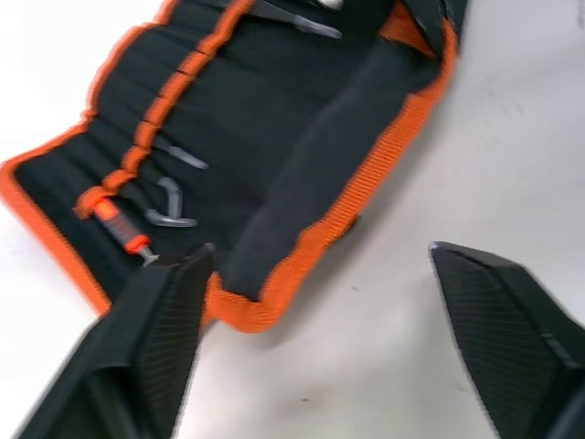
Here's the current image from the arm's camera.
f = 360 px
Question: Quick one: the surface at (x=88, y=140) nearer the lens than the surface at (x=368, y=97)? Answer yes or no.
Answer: No.

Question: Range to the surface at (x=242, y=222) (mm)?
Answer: 154 millimetres.

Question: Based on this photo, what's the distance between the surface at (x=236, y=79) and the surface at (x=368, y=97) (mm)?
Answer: 72 millimetres.

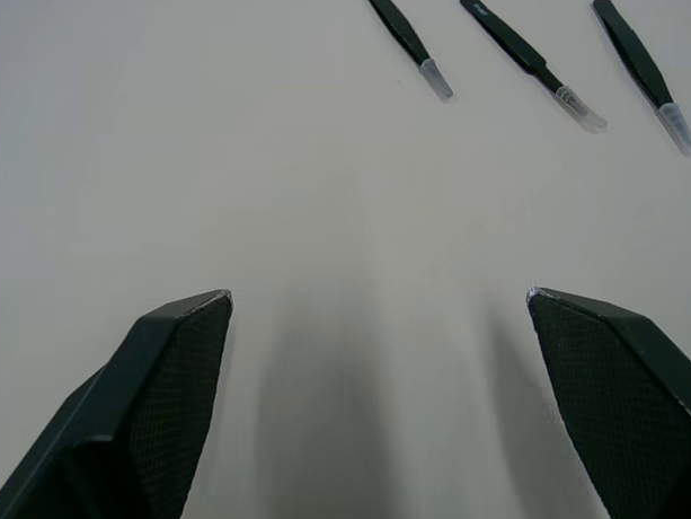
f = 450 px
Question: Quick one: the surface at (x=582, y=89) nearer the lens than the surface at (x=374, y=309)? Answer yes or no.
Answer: No.

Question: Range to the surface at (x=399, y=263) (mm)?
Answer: 139 millimetres.

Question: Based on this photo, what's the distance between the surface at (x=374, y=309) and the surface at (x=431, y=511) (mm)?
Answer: 53 millimetres.

